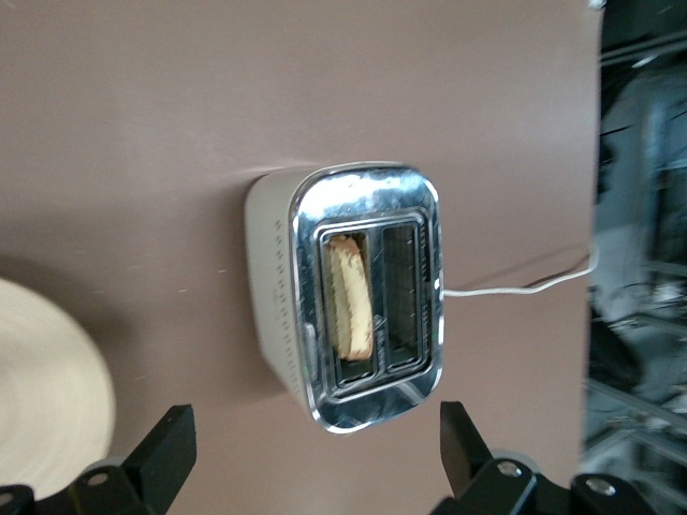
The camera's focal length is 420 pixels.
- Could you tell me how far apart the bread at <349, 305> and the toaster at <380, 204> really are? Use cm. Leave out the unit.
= 9.1
